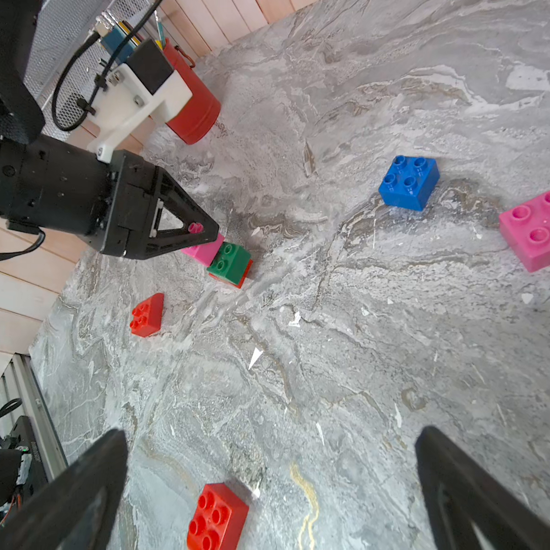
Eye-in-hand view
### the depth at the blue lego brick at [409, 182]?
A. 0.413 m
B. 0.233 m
B

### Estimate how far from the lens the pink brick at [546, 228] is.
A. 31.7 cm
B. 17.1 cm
B

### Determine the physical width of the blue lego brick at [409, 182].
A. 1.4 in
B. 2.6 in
A

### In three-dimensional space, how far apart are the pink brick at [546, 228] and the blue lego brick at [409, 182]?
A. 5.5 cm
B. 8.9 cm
B

